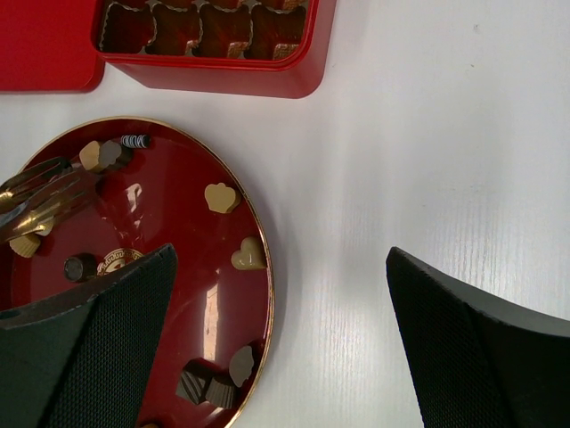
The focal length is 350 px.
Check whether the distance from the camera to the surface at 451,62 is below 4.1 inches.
no

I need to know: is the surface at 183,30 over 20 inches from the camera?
no

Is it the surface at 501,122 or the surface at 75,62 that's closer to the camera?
the surface at 501,122

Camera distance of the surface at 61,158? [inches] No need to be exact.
13 inches

